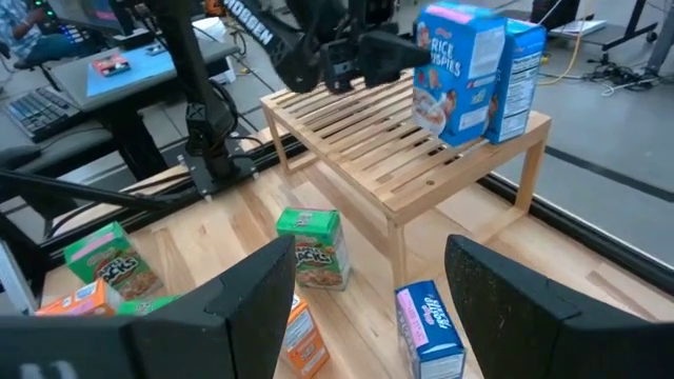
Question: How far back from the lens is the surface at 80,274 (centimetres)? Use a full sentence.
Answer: The surface at 80,274 lies at roughly 45 centimetres from the camera.

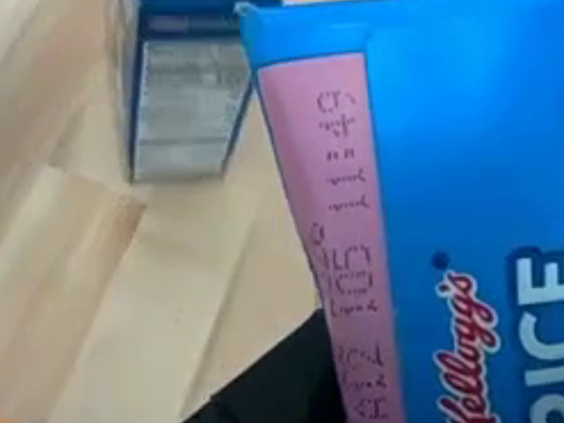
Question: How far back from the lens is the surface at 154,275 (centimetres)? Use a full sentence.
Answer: The surface at 154,275 lies at roughly 31 centimetres from the camera.

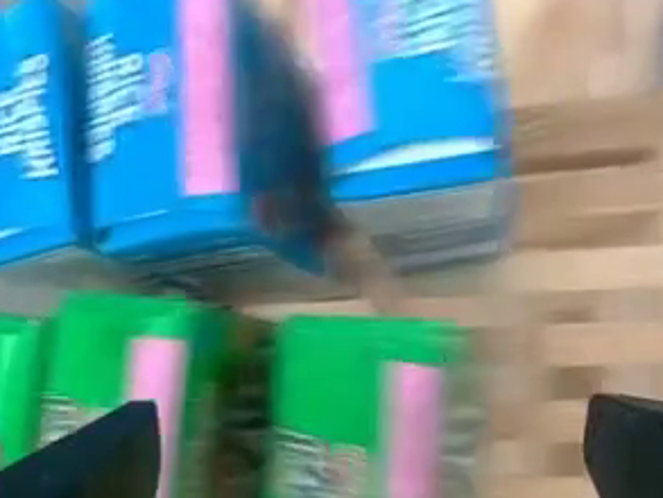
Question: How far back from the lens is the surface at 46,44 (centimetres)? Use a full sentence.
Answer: The surface at 46,44 lies at roughly 19 centimetres from the camera.

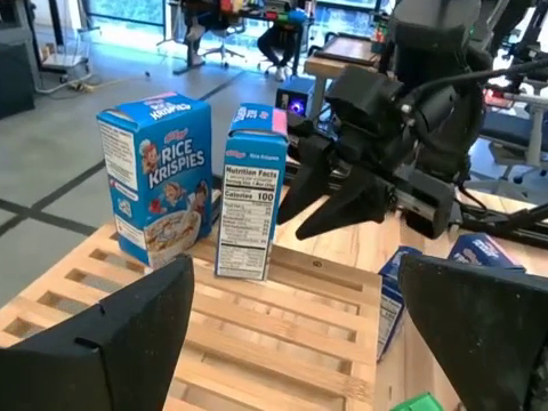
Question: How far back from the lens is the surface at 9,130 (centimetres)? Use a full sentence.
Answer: The surface at 9,130 lies at roughly 269 centimetres from the camera.

